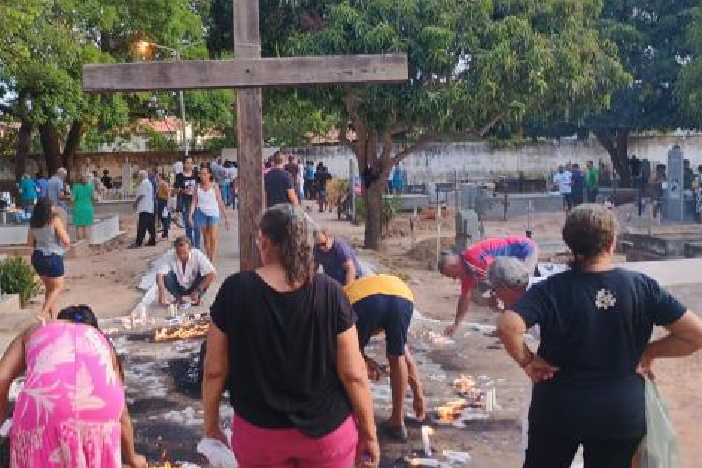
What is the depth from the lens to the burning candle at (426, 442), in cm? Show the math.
Edges: (425, 425), (427, 456)
Actual size parallel to the image plane ≈ 20.3 cm
Size in the image = √((427 - 425)² + (456 - 425)²) = 31 px
Focal length ≈ 780 px
Depth = focal length · actual size / size in the image = 780 · 20.3 / 31 = 510.8 cm
